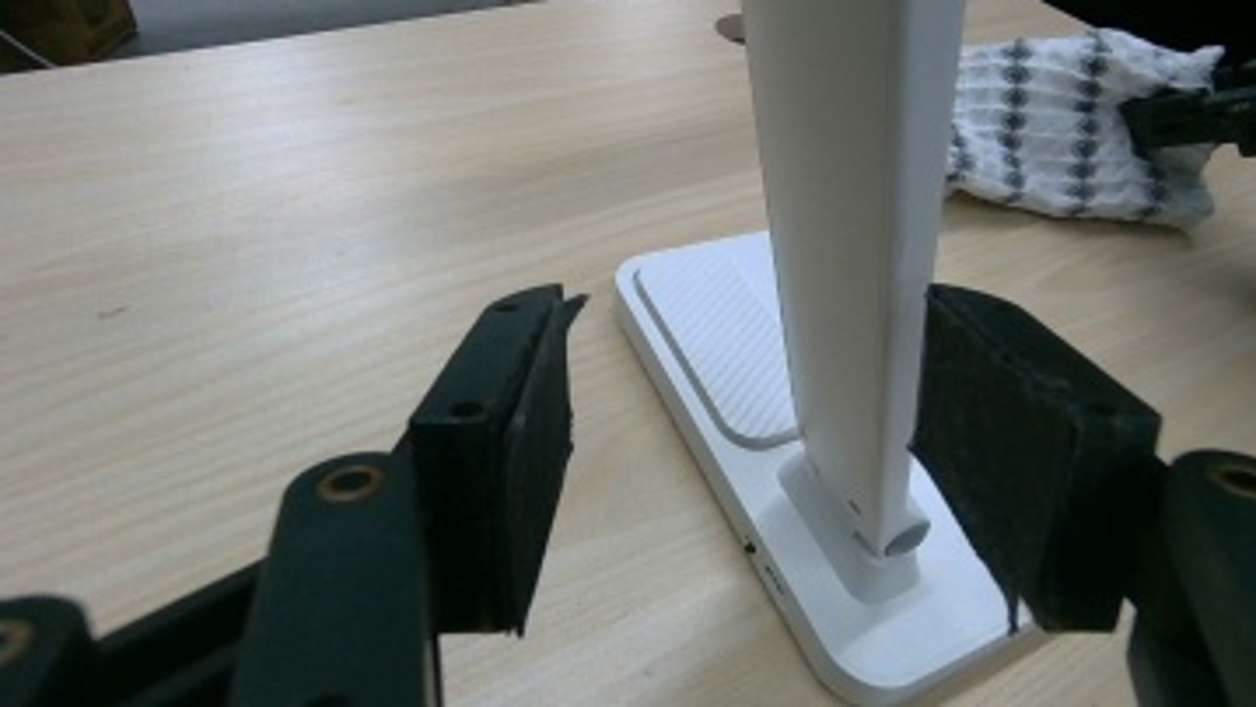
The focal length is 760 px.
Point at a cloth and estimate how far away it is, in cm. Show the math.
Pixel: (1044, 155)
Edges: (1078, 214), (1094, 32)
Apparent span = sqrt((1094 - 1078)^2 + (214 - 32)^2) = 183 px
True span ≈ 8.4 cm
Distance = focal length * true span / apparent span = 760 * 8.4 / 183 = 34.9 cm
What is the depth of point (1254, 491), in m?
0.064
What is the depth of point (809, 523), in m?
0.212
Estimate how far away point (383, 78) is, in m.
0.411
